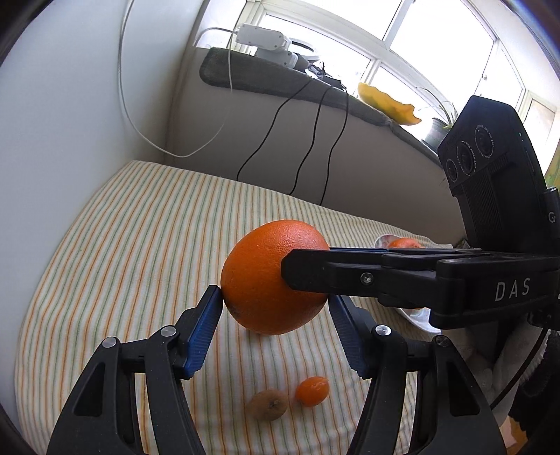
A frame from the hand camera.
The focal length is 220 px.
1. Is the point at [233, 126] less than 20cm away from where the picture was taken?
No
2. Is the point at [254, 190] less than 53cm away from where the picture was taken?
Yes
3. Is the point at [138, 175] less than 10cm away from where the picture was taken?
No
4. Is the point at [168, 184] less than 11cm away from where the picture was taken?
No
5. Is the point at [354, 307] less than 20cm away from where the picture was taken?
Yes
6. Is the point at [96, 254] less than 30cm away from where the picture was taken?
Yes
